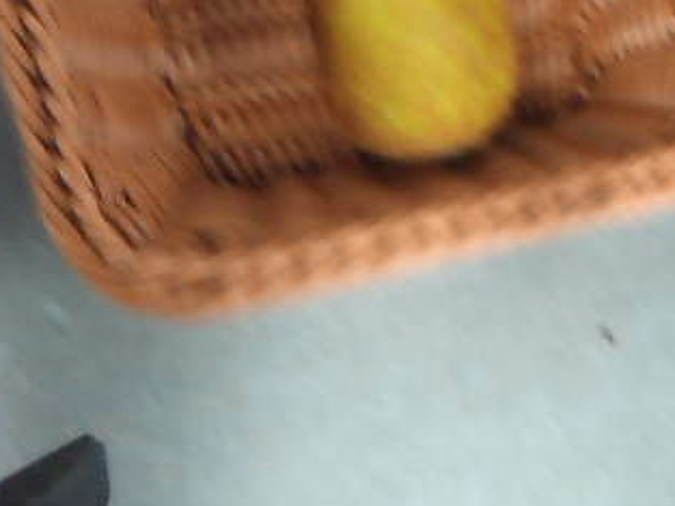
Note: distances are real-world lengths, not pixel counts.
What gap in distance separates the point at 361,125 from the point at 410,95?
0.063ft

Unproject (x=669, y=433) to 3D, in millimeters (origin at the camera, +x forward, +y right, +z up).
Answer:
(317, 110, -61)

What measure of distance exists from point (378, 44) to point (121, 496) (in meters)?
0.151

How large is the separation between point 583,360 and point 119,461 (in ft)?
0.480

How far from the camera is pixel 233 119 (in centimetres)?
30.0

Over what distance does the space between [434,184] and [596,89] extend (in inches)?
2.85

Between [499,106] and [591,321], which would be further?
[591,321]

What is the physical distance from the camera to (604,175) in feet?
0.839

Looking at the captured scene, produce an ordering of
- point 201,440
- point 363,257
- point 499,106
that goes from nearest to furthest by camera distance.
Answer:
point 363,257 → point 499,106 → point 201,440

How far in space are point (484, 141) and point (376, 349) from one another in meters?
0.074

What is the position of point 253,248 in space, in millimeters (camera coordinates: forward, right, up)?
(248, -21, 1)

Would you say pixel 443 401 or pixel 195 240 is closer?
pixel 195 240

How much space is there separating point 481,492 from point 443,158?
0.107 m

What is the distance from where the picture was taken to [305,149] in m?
0.302

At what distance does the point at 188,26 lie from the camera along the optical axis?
0.300 metres

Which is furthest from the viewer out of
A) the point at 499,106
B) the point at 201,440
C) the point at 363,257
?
the point at 201,440

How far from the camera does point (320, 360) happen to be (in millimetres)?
308

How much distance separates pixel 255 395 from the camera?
1.002 feet

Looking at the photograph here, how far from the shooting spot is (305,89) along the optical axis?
0.992 ft

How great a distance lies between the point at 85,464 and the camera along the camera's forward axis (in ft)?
0.401

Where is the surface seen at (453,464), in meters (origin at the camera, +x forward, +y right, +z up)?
(0.310, 0.037, -0.067)

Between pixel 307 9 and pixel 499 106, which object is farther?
pixel 307 9

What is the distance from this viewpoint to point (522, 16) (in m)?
0.310
